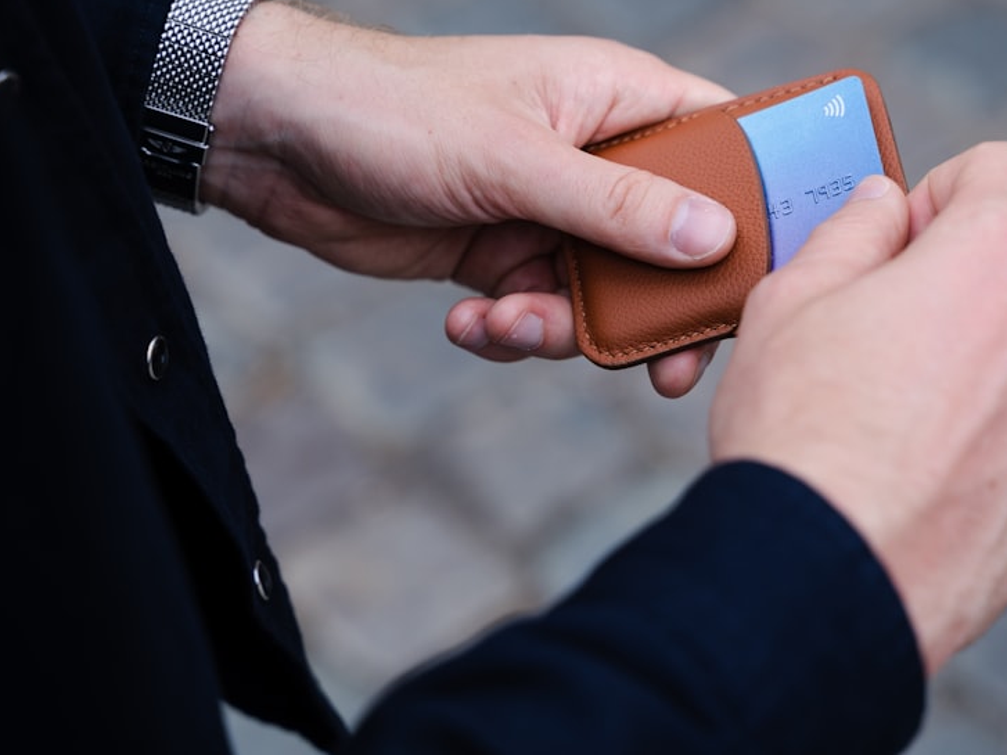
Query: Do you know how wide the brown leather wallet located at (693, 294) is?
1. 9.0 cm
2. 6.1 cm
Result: 2
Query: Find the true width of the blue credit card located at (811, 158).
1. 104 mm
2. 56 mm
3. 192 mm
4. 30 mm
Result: 2
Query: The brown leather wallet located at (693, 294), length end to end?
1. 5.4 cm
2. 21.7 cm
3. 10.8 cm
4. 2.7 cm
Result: 3
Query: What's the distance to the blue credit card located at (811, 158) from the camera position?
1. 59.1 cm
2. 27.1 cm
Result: 1
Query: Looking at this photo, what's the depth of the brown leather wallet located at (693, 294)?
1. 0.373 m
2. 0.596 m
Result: 2
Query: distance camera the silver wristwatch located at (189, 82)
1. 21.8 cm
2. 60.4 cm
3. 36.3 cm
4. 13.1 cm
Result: 2
